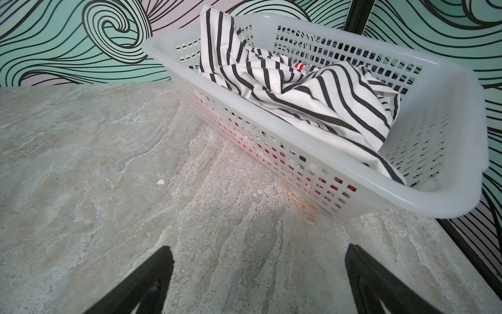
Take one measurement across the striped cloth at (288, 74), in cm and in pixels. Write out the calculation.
Physical size ~ 28.0 cm
Edge pixels: (200, 27), (389, 128)
Size in pixels = sqrt((389 - 200)**2 + (128 - 27)**2) = 214 px
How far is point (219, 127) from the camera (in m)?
0.247
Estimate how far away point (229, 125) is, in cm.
21.3
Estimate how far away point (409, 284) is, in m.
0.161
